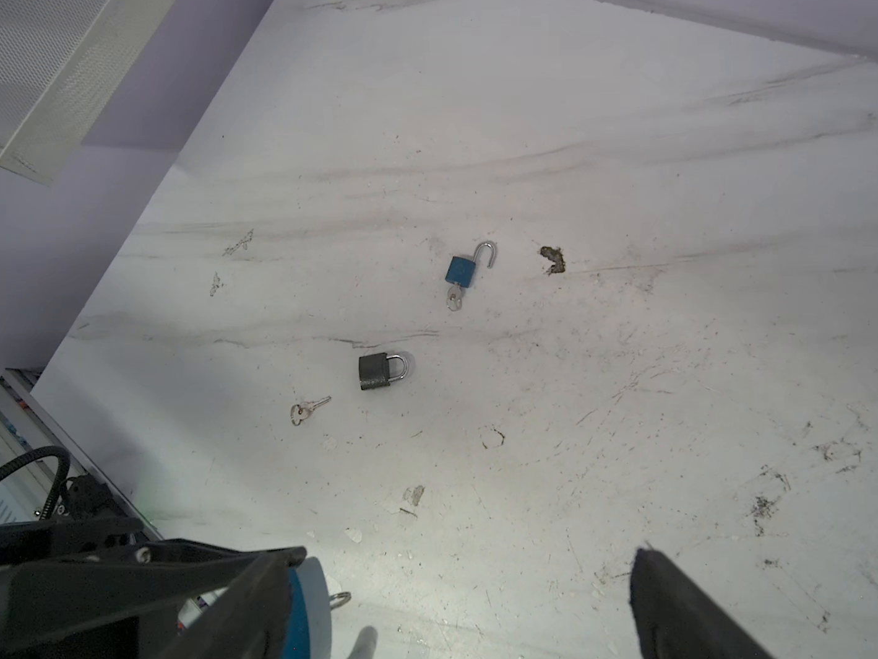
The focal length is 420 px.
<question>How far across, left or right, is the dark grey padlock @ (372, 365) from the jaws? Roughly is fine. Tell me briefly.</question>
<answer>From here, 8 centimetres to the left.</answer>
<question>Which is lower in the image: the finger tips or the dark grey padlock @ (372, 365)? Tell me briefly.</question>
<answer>In the image, the finger tips appear lower than the dark grey padlock @ (372, 365).</answer>
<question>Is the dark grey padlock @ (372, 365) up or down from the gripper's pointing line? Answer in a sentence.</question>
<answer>In the gripper's frame, pointing straight at the dark grey padlock @ (372, 365) requires the gripper to move down.</answer>
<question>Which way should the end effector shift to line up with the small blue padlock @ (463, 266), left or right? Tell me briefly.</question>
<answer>Easy: right.</answer>
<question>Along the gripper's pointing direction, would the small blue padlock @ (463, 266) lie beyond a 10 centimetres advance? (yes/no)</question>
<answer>Yes.</answer>
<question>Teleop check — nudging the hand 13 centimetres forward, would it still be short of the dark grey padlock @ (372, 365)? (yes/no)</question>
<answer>Yes.</answer>
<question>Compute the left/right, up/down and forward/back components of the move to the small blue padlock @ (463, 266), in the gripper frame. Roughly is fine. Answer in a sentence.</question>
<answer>Move the gripper 1 centimetre to the right, 4 centimetres down and 34 centimetres forward.</answer>
